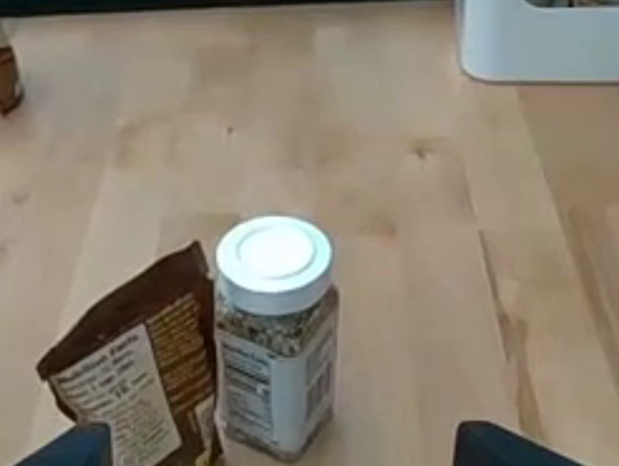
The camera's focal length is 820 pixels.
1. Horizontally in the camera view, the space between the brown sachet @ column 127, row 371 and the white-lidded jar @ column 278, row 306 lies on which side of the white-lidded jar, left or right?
Left.
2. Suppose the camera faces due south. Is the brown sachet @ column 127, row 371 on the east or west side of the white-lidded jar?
East.
